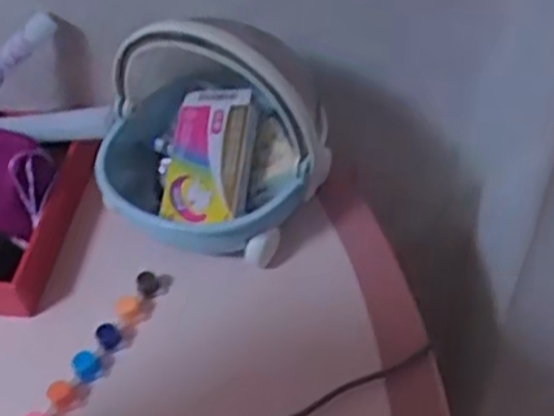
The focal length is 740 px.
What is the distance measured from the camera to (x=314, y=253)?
0.704 m

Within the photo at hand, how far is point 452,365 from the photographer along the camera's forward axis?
1128 millimetres

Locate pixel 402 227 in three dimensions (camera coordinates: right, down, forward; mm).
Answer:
(184, 29, 1075)

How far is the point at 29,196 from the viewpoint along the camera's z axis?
669 millimetres

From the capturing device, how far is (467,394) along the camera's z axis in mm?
1153

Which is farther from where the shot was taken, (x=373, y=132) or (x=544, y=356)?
(x=373, y=132)

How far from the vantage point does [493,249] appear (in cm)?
111.0

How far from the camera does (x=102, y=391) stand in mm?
595

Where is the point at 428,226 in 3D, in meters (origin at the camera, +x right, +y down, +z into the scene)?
(0.219, 0.026, 1.060)

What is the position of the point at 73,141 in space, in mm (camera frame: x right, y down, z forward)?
(-187, -62, 703)

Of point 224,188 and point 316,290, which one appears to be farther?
point 316,290

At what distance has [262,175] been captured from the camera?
2.255 feet

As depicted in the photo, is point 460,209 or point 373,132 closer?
point 373,132

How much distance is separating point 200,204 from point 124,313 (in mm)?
111

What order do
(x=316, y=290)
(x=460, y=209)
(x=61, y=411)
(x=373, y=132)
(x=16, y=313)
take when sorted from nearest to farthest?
(x=61, y=411), (x=16, y=313), (x=316, y=290), (x=373, y=132), (x=460, y=209)

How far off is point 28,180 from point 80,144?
0.204 feet

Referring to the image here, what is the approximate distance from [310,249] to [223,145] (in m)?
0.131

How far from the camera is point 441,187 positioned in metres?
0.965

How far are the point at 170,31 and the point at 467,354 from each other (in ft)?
2.431

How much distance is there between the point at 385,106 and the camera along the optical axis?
0.793 metres

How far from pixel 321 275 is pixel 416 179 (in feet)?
0.994

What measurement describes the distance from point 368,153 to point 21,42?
42.2 cm

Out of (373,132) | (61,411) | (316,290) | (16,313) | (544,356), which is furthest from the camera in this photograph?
(373,132)
